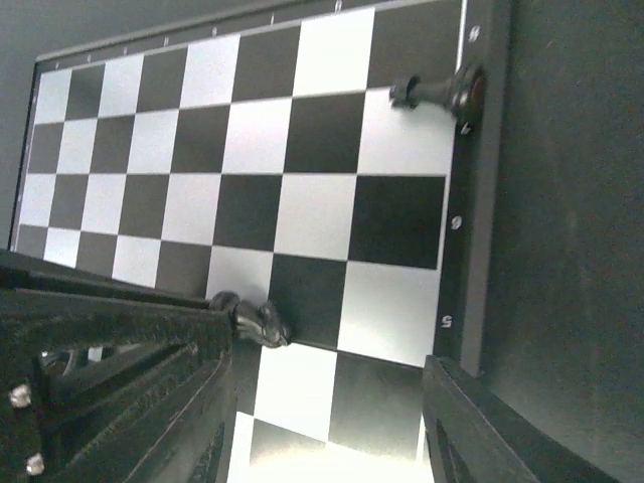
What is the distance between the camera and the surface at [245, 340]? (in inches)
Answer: 6.2 in
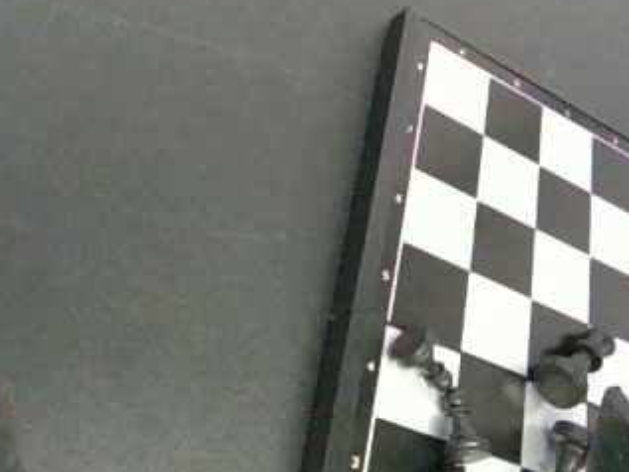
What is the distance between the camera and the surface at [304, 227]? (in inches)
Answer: 11.3 in
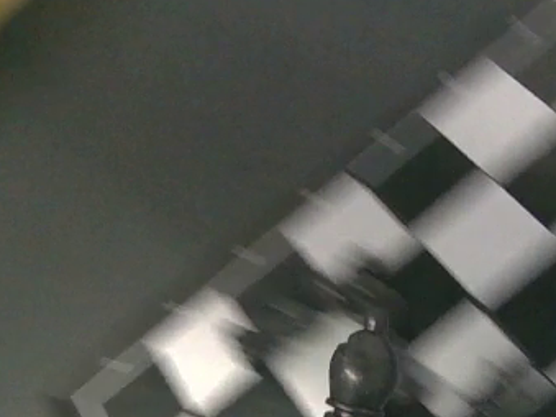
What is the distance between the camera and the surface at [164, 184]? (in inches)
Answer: 10.9 in
